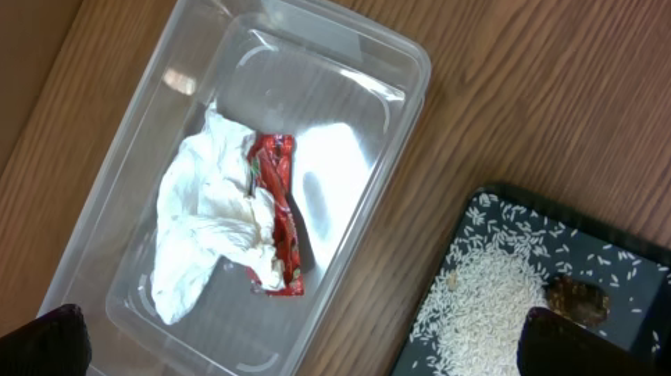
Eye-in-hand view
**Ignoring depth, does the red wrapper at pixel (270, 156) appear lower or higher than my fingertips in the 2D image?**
higher

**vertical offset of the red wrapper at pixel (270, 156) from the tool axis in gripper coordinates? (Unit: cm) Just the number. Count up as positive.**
-8.2

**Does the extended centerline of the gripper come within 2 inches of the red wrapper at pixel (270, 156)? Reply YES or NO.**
NO

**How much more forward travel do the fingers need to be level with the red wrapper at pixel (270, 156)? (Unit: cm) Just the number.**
28.5

